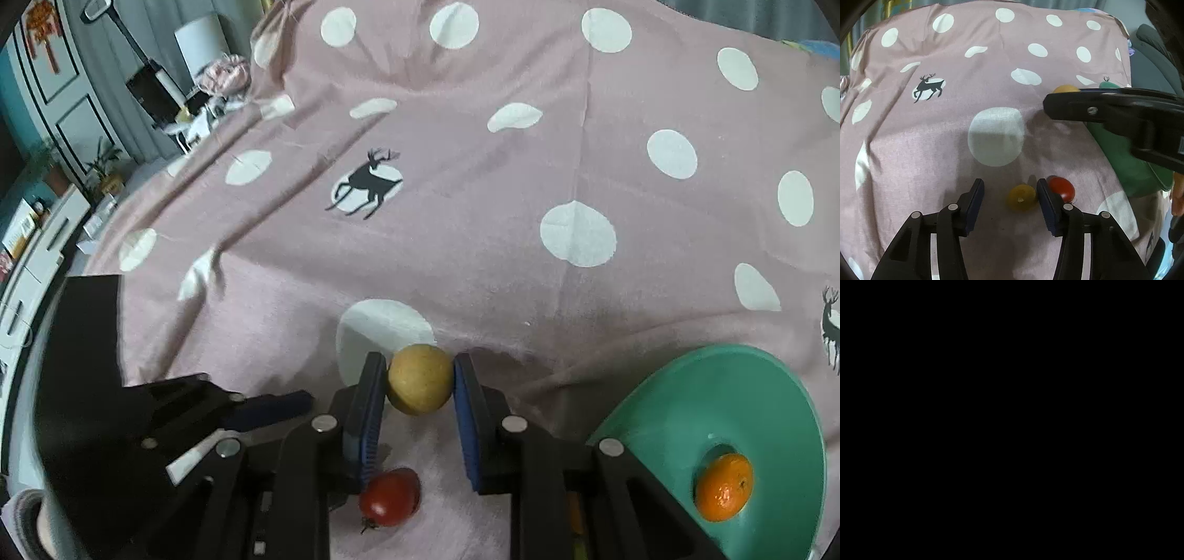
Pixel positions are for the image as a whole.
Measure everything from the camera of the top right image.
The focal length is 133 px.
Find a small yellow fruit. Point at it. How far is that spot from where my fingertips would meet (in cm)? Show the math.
Where the fingertips would meet: pixel (1010, 181), depth ≈ 13.1 cm
Small yellow fruit: pixel (1022, 197), depth ≈ 10.4 cm
Forward = object depth − fingertip depth = 10.4 − 13.1 = -2.7 cm
Right of the fingertips ≈ 0.9 cm
Down from the fingertips ≈ 0.7 cm
Straight-line distance = √(forward² + right² + down²) = √((-2.7)² + 0.9² + 0.7²) = 2.9 cm
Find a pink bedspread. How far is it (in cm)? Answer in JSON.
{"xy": [947, 140], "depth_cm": 12.6}
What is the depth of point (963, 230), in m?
0.061
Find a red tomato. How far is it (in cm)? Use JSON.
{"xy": [1062, 189], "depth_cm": 11.3}
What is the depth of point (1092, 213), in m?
0.115
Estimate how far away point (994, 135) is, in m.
0.143
